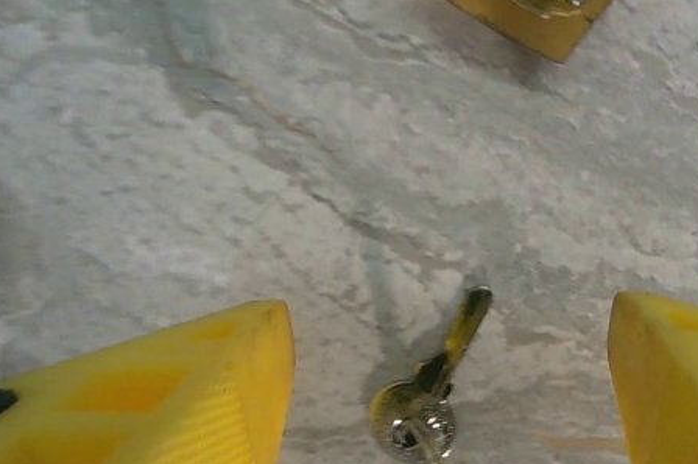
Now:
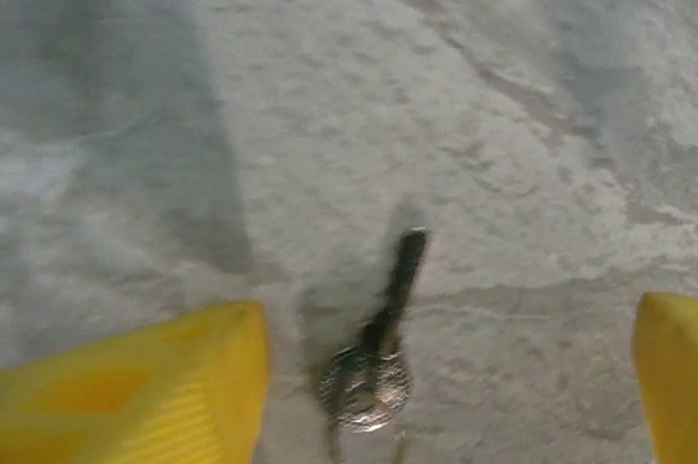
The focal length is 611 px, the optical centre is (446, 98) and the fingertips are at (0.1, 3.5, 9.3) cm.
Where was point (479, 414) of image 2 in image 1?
out of view
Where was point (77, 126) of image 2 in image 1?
out of view
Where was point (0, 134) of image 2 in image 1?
out of view
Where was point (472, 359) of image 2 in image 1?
out of view
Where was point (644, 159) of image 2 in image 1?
[516, 284]
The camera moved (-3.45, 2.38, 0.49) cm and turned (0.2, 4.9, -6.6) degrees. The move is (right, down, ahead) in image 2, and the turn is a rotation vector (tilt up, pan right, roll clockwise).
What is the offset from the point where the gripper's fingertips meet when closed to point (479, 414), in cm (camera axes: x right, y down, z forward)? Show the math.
Same point in image 1: out of view, so can't triangulate
Depth by eye ≈ 10.3 cm
Right of the camera = (x - centre x) · depth / focal length = (479 - 446) · 10.3 / 611 = 0.6 cm
Down from the camera = (y - centre y) · depth / focal length = (414 - 98) · 10.3 / 611 = 5.3 cm
Offset = (right, down, depth) - fingertips = (0.6, 5.3, 10.3) - (0.1, 3.5, 9.3) = (0.5, 1.8, 1.0) cm
Is that point where the fingertips would close? no
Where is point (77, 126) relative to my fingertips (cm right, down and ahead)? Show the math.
Same point in image 1: out of view, so can't triangulate
Depth by eye ≈ 9.5 cm
Right of the camera = (x - centre x) · depth / focal length = (77 - 446) · 9.5 / 611 = -5.7 cm
Down from the camera = (y - centre y) · depth / focal length = (126 - 98) · 9.5 / 611 = 0.4 cm
Offset = (right, down, depth) - fingertips = (-5.7, 0.4, 9.5) - (0.1, 3.5, 9.3) = (-5.8, -3.1, 0.2) cm
Is that point where the fingertips would close? no
